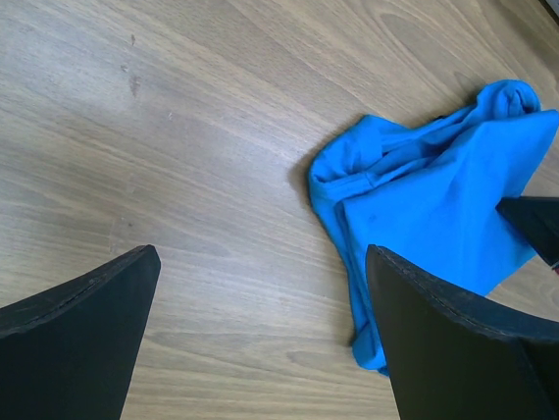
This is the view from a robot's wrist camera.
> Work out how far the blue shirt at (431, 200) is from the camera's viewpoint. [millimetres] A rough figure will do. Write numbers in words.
Three hundred twenty-three millimetres.
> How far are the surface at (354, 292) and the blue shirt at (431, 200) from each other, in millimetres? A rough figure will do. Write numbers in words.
One hundred three millimetres.
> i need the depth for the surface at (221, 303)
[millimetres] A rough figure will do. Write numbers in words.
Two hundred eighty-six millimetres.
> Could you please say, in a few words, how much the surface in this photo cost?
Sorry, the photo can't show that.
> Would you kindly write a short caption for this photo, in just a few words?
Crumpled blue cloth on a wood-grain surface
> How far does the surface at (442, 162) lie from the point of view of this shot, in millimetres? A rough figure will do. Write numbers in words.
Three hundred eighteen millimetres.
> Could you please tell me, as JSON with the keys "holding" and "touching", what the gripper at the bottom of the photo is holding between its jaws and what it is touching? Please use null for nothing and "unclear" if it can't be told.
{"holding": null, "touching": "unclear"}
